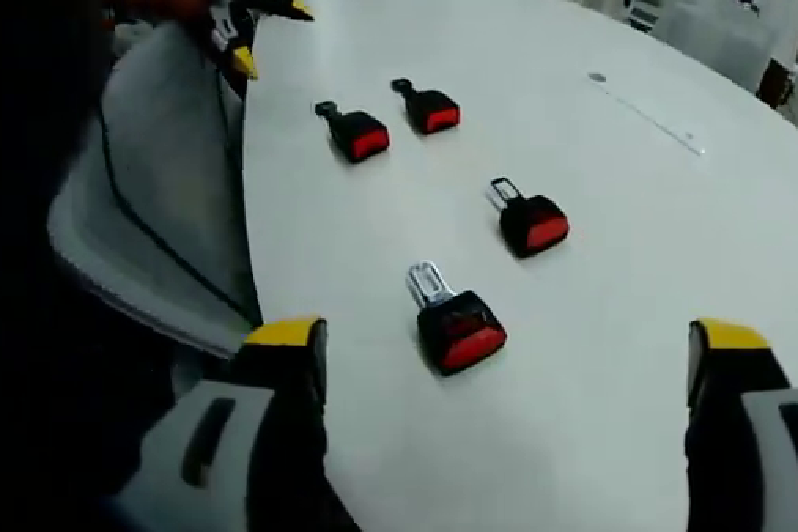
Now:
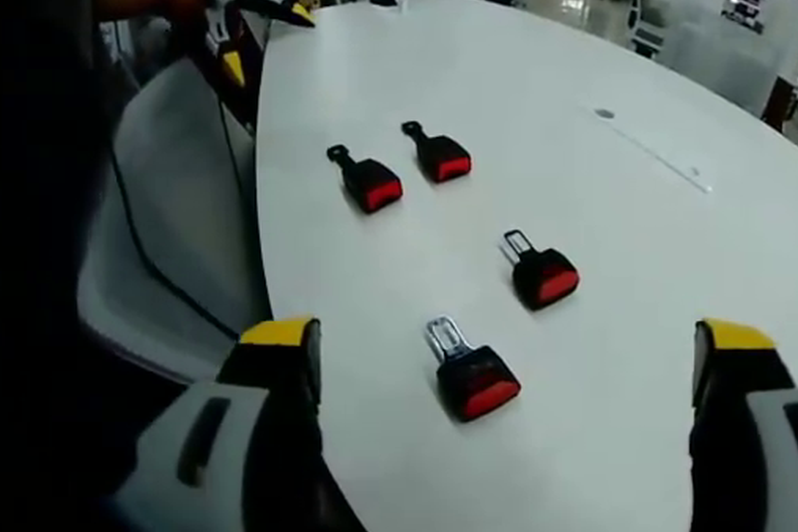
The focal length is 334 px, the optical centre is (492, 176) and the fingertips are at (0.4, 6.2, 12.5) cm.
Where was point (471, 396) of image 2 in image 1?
[454, 345]
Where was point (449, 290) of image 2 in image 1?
[434, 238]
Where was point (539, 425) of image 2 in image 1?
[526, 380]
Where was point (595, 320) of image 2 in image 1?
[588, 272]
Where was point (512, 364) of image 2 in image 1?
[497, 311]
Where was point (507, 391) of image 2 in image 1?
[492, 339]
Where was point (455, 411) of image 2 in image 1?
[436, 362]
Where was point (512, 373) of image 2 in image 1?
[497, 320]
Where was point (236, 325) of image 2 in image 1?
[212, 272]
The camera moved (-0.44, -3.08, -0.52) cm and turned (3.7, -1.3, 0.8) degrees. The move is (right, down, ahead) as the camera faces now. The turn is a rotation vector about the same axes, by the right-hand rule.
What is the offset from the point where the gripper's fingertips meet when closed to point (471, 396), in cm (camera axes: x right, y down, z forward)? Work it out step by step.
Match in image 1: (454, 345)
Lens distortion: too large to triangulate
Estimated depth ≈ 19.0 cm
Right of the camera ≈ -1.4 cm
Down from the camera ≈ 14.9 cm
Offset = (right, down, depth) - fingertips = (-1.4, 14.9, 19.0) - (0.4, 6.2, 12.5) = (-1.8, 8.7, 6.5) cm
If I closed now, would that point be between the fingertips? no
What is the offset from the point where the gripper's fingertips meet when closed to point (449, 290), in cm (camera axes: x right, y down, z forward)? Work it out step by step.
Match in image 1: (434, 238)
Lens distortion: too large to triangulate
Estimated depth ≈ 28.9 cm
Right of the camera ≈ -3.9 cm
Down from the camera ≈ 10.3 cm
Offset = (right, down, depth) - fingertips = (-3.9, 10.3, 28.9) - (0.4, 6.2, 12.5) = (-4.3, 4.1, 16.4) cm
If I closed now, would that point be between the fingertips? no
